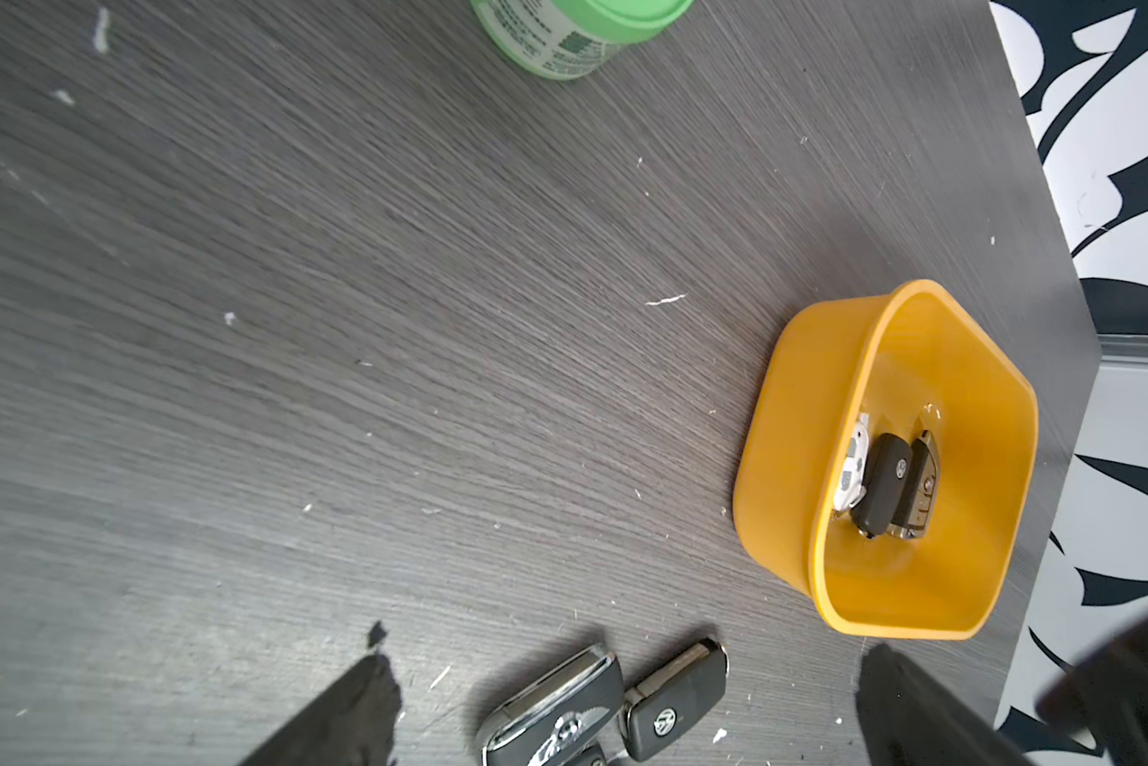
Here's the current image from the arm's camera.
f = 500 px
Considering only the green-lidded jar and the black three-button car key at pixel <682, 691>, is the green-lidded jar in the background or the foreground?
The foreground.
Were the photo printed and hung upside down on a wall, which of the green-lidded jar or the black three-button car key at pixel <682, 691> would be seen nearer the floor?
The green-lidded jar.
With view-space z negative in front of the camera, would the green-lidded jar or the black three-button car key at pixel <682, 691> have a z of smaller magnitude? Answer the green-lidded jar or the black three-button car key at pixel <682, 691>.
The green-lidded jar.
